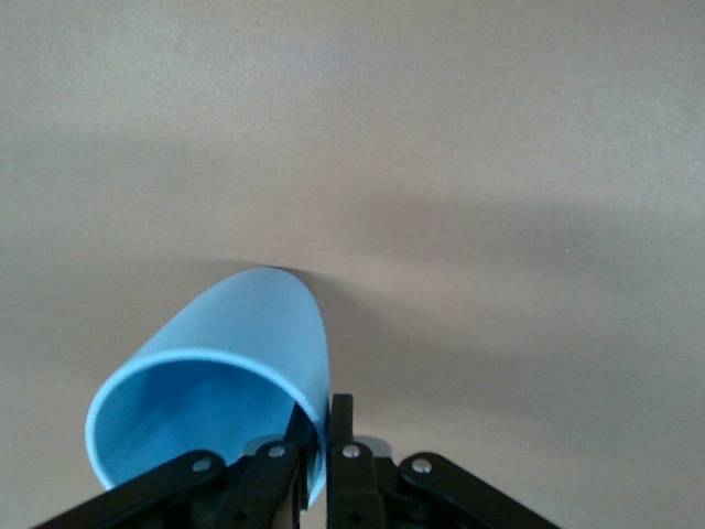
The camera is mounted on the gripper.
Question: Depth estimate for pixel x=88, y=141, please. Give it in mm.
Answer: About 217 mm

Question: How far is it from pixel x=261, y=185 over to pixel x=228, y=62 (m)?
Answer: About 0.060 m

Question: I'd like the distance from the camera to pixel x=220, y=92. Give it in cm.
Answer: About 20.7 cm

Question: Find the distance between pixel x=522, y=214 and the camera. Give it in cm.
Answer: About 21.6 cm

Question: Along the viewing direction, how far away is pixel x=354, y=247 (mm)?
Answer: About 225 mm

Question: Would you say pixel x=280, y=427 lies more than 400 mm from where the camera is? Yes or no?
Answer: No

